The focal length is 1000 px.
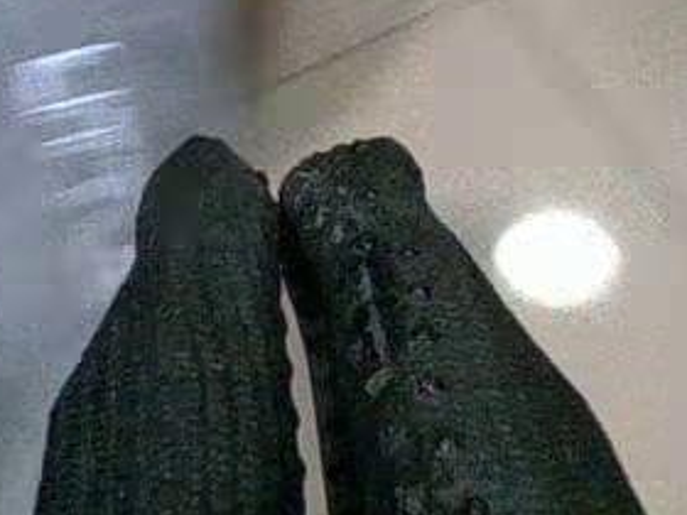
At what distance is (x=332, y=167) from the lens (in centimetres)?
9.1

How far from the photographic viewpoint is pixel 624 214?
0.626 meters

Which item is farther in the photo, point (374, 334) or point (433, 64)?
point (433, 64)

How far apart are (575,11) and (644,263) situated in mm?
193

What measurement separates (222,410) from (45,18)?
235 mm

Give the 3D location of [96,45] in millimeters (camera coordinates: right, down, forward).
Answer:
(-71, -61, 275)

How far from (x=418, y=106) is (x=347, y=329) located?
611 mm

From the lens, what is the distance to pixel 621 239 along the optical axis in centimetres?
62.0

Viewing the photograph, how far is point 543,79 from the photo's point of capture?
0.674m

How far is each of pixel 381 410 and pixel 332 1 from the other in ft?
2.253

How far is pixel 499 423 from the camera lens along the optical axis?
65mm

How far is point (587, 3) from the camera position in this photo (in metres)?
0.702

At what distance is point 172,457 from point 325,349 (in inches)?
0.67

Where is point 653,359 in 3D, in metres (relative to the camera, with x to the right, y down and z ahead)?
(0.166, 0.053, 0.588)

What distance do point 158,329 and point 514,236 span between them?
0.569 m

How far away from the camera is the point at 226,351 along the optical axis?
0.067m

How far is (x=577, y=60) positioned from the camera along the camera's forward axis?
2.229 feet

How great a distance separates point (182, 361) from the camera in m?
0.065

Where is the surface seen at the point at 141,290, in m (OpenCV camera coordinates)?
(-0.015, 0.002, 0.072)

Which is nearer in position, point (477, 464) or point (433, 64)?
point (477, 464)
